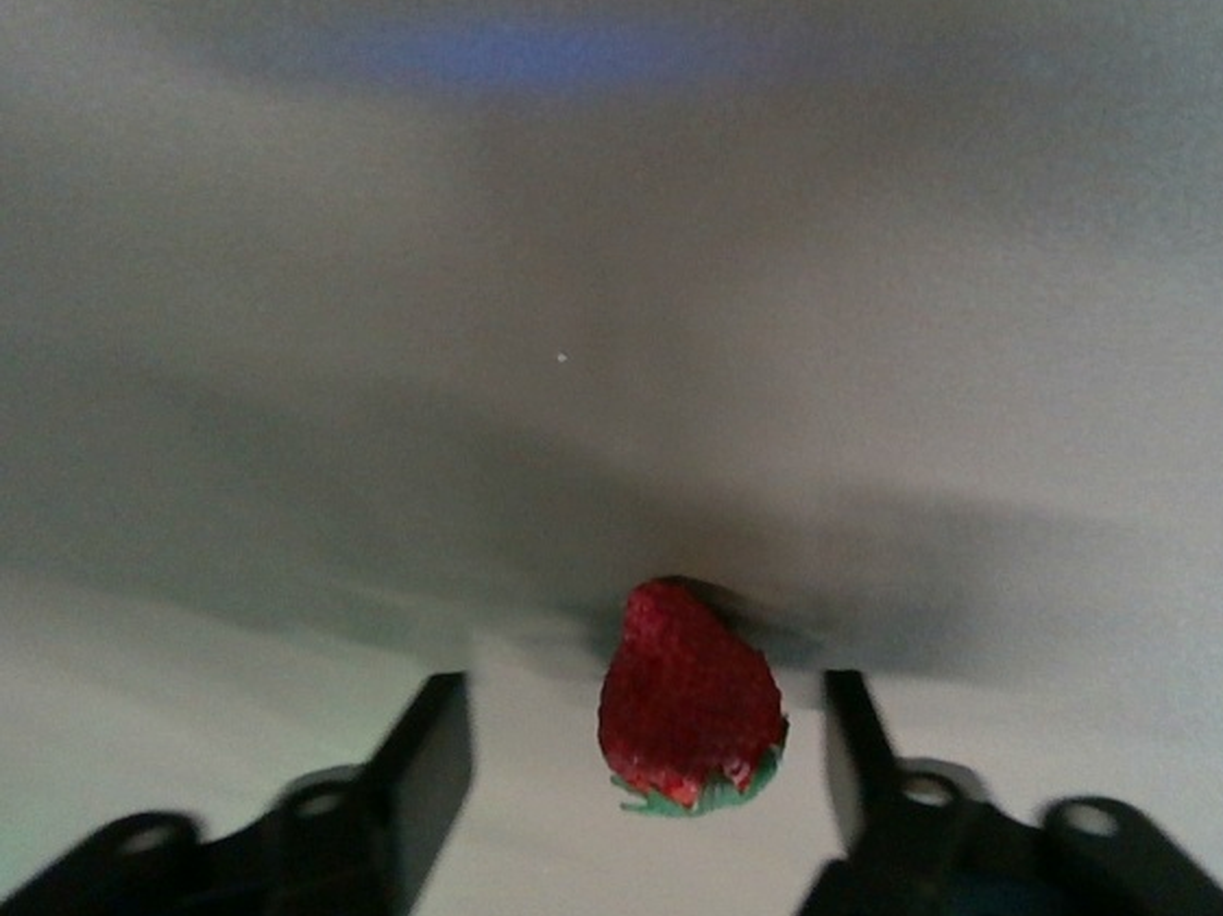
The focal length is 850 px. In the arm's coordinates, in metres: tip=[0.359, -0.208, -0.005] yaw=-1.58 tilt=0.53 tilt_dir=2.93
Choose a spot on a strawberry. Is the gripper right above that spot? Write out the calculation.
Strawberry: at (689, 698)
Spot straight below the gripper: (647, 709)
Offset right in the picture ≈ 0.010 m
Offset up in the picture ≈ 0.021 m
Picture right, in the arm's axes = (cos(yaw), sin(yaw)) = (cos(-1.58), sin(-1.58)) = (-0.009, -1.000)
Picture up, in the arm's axes = (-sin(yaw), cos(yaw)) = (1.000, -0.009)
Move = offset right × picture right + offset up × picture up = 0.010 × (-0.009, -1.000) + 0.021 × (1.000, -0.009) = (0.021, -0.010) m
New position = tip + move = (0.359, -0.208) + (0.021, -0.010) = (0.380, -0.218) m
Length of the move = √(0.021² + (-0.010)²) = 0.023 m
Lined up (within 0.02 m)? 0.023 ≥ 0.02, so no
